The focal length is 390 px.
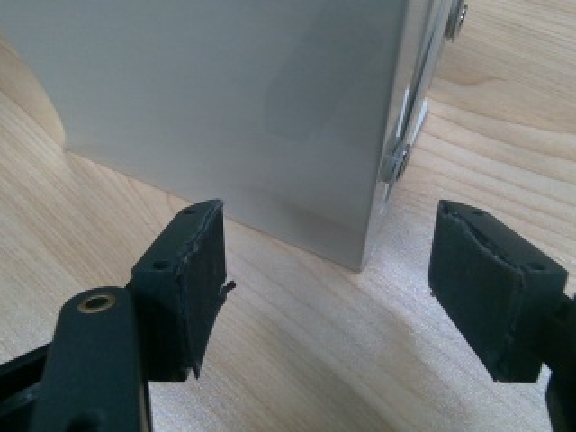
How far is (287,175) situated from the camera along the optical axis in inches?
3.79

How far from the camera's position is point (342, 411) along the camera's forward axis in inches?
4.34

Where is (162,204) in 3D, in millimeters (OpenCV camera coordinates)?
(-48, -5, 152)

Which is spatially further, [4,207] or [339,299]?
[4,207]

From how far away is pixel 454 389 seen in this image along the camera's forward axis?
0.110 m

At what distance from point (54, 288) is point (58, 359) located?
0.096 m

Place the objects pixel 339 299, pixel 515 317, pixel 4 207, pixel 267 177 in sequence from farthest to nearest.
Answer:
pixel 4 207 > pixel 339 299 > pixel 267 177 > pixel 515 317

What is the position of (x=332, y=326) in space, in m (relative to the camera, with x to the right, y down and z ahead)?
(0.014, 0.035, 0.123)

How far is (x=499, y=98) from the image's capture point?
165mm

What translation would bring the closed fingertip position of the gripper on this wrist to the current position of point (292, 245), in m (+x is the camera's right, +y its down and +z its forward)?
(-0.010, 0.004, 0.026)

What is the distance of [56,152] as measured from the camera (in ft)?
0.564

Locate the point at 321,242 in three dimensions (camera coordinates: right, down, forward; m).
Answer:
(0.011, 0.008, 0.123)

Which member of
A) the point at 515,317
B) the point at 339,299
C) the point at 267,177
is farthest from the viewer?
the point at 339,299

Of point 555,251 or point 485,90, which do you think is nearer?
point 555,251

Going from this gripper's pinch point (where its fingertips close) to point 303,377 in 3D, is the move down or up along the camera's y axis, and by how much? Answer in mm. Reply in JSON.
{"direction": "down", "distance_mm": 41}

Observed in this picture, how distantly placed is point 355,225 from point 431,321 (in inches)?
1.87

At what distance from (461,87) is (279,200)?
114 mm

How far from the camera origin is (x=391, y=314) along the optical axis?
0.404ft

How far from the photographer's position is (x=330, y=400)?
4.41 inches

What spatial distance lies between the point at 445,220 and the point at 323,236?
34 mm

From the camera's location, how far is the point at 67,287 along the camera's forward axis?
13.8 cm

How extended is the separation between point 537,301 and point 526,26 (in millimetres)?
177

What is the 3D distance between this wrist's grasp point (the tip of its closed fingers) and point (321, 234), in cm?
0.2

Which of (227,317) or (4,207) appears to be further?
(4,207)

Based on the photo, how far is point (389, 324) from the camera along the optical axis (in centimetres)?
12.1

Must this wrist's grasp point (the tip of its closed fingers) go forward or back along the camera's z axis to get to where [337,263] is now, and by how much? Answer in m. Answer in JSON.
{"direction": "forward", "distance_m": 0.021}

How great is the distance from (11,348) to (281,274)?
3.59 inches
